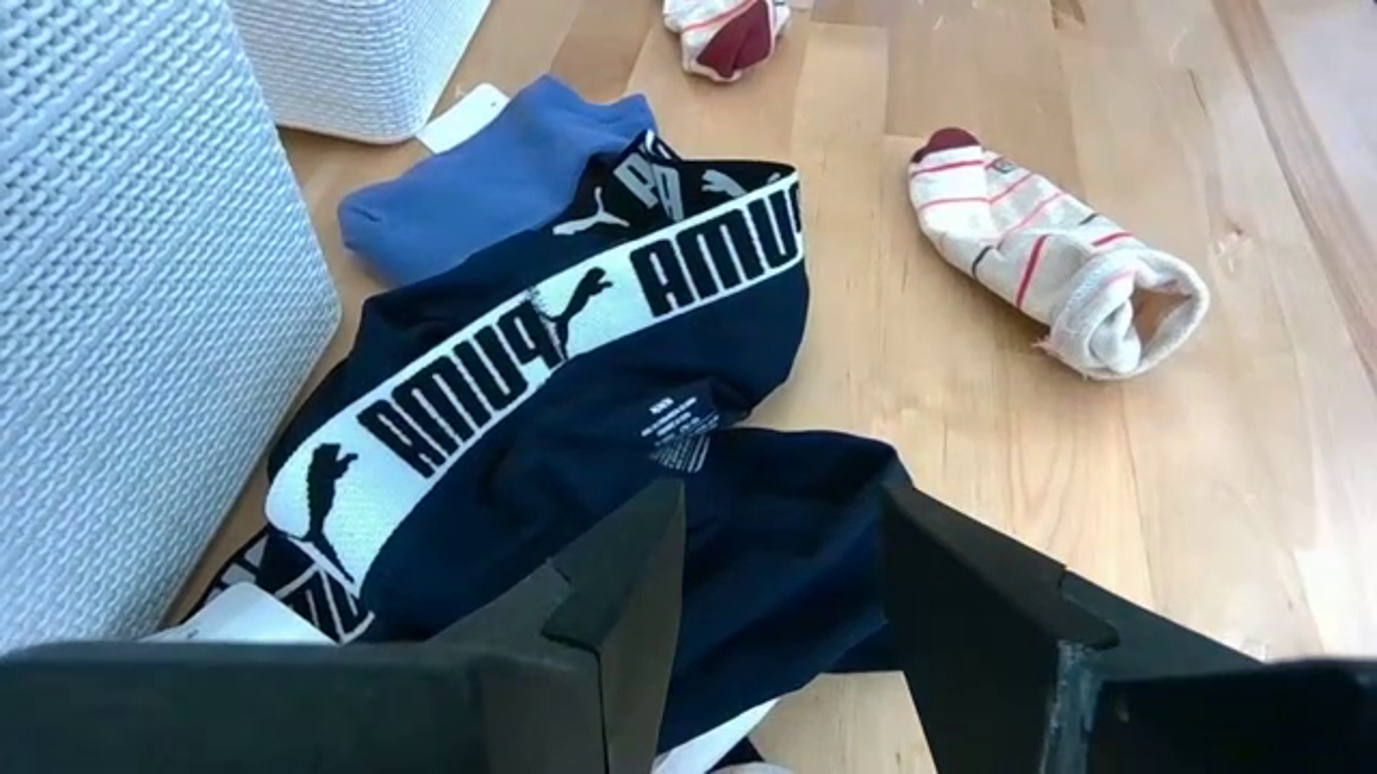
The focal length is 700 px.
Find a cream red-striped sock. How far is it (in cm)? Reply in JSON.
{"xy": [1012, 228], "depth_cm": 27.9}
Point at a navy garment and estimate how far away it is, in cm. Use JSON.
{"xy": [547, 379], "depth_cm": 22.1}
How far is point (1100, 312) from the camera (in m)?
0.24
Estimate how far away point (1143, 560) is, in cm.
22.8
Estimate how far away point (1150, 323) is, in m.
0.25
